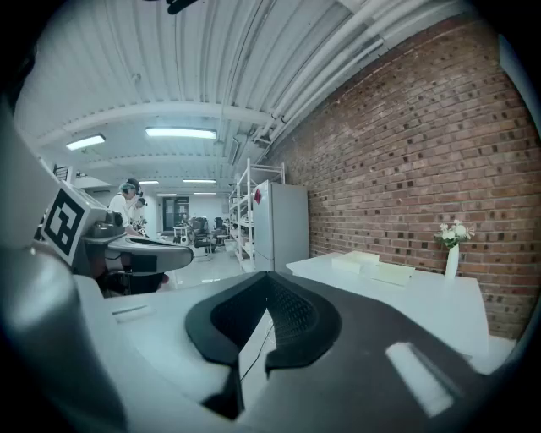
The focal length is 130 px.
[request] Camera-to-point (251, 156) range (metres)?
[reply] 2.91
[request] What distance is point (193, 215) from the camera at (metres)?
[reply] 3.99
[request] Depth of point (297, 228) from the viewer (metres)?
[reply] 1.48
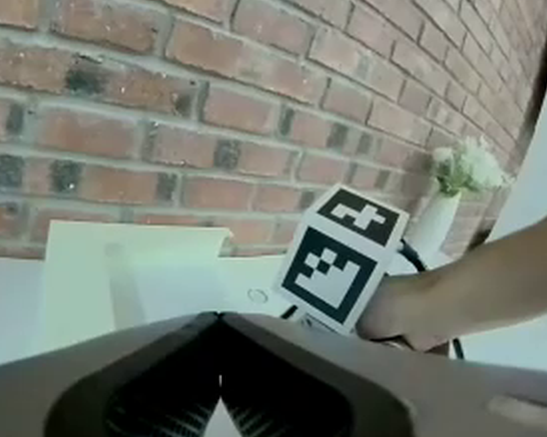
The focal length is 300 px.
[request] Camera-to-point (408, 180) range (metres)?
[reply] 0.70
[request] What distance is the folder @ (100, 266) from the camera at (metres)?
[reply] 0.29
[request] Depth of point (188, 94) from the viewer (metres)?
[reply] 0.32
